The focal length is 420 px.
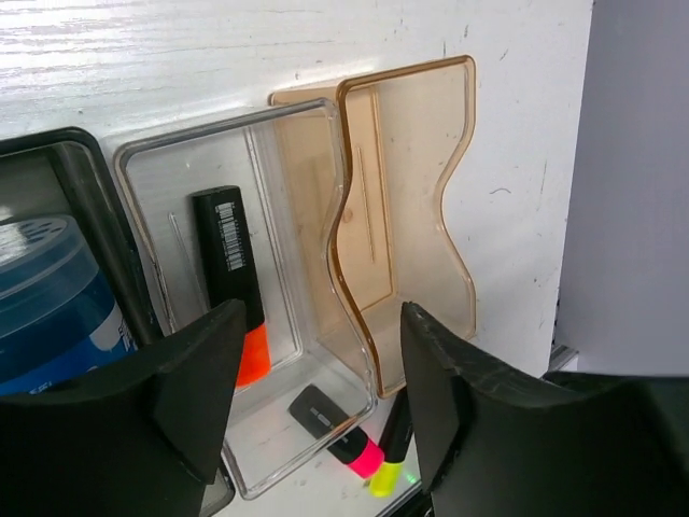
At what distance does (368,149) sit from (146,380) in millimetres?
204

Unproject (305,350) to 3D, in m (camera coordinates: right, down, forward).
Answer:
(-0.020, 0.056, 0.269)

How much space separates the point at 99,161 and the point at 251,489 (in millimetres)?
154

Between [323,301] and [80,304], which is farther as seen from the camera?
[323,301]

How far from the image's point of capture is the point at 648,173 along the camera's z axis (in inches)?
16.38

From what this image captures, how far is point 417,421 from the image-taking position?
4.57 inches

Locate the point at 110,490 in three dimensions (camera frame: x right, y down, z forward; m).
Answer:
(-0.036, 0.037, 0.067)

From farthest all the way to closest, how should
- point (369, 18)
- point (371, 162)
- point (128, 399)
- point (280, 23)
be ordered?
1. point (371, 162)
2. point (369, 18)
3. point (280, 23)
4. point (128, 399)

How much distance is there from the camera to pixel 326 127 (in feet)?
0.533

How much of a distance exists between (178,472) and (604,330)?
0.561 m

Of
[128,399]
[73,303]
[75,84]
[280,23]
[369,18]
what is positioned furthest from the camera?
[369,18]

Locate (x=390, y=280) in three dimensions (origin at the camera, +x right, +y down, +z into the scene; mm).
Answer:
(38, 13, 298)

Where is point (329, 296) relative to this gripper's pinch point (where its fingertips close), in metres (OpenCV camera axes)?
(0.001, 0.005, 0.118)

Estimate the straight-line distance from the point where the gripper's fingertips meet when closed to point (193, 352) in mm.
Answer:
58

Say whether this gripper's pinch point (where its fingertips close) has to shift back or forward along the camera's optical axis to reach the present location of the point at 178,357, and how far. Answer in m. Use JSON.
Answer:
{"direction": "back", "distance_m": 0.056}

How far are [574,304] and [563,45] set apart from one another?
319mm

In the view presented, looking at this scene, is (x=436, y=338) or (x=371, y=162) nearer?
(x=436, y=338)

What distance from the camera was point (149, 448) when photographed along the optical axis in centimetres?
7.6

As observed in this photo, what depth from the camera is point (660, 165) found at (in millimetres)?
406

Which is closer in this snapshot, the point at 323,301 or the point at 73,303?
the point at 73,303

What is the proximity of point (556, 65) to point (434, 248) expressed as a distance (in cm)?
18.9

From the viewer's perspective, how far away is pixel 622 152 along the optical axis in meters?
0.426

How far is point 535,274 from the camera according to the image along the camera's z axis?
0.426 metres

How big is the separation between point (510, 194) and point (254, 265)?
24.6 cm

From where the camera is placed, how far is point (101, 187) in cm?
16.9

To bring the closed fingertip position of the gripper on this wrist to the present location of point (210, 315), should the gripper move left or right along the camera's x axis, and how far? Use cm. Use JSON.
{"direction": "left", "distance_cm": 3.2}

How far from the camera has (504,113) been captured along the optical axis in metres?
0.321
